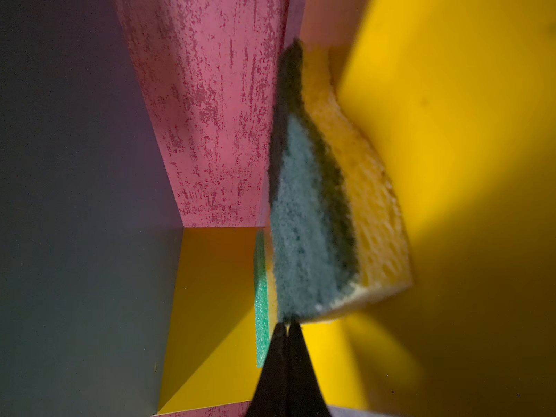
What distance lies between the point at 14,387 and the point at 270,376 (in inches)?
3.77

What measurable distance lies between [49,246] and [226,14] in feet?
0.990

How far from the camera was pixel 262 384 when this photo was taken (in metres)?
0.066

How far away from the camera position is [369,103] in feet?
0.243

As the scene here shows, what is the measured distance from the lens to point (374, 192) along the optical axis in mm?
63

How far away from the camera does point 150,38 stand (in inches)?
11.65

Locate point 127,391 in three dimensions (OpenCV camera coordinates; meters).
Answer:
(-0.110, 0.125, 0.176)

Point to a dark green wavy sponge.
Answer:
(311, 231)

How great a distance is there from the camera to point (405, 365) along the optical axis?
0.202ft

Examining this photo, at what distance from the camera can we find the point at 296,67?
0.095 m

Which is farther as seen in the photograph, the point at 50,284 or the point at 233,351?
the point at 233,351

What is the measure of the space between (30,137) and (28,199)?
0.076 feet

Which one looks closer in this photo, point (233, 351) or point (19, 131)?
point (19, 131)

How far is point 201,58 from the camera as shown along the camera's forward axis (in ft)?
1.057

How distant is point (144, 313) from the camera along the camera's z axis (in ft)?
0.683

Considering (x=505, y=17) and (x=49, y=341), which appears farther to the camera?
(x=49, y=341)

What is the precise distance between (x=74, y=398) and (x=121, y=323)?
5.0cm

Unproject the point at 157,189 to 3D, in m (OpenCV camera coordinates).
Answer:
(-0.121, -0.018, 0.238)
